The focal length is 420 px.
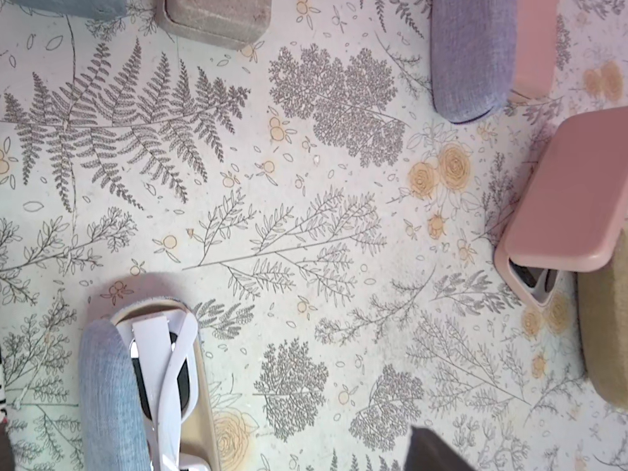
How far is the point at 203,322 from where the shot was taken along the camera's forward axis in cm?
27.2

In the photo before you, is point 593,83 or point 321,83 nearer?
point 321,83

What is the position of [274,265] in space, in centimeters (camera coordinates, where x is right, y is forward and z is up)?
(-3.0, 30.2, -2.0)

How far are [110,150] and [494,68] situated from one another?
11.22 inches

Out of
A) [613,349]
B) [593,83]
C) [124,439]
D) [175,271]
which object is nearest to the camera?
[124,439]

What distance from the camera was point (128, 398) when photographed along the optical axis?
8.18 inches

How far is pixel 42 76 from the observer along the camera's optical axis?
215 millimetres

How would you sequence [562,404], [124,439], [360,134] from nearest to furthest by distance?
[124,439] → [360,134] → [562,404]

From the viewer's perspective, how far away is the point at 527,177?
18.28 inches

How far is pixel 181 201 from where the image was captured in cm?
26.3

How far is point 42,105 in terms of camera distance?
21.5 cm

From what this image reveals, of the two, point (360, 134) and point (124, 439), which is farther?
point (360, 134)

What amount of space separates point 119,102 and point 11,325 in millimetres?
136

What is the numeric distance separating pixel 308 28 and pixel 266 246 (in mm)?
161

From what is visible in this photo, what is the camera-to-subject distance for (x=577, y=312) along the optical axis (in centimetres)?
49.7

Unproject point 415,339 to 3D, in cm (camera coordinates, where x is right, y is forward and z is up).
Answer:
(7.6, 37.5, -7.7)

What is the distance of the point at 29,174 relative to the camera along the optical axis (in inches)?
8.33

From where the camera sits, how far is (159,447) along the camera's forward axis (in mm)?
223

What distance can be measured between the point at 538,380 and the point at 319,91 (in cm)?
32.8

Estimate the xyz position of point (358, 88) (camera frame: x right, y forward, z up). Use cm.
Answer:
(3.2, 34.8, 11.0)

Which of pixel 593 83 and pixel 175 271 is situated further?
pixel 593 83

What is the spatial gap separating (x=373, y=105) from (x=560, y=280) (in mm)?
266

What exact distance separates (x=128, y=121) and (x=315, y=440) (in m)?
0.243
